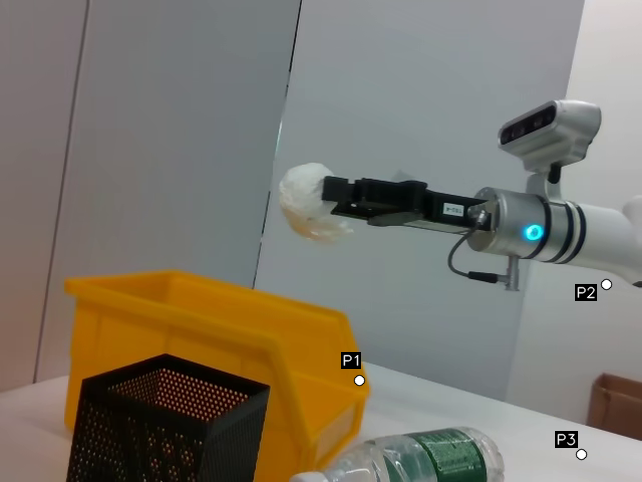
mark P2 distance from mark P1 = 2214 millimeters
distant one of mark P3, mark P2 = Mark P2
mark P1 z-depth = 514 millimeters
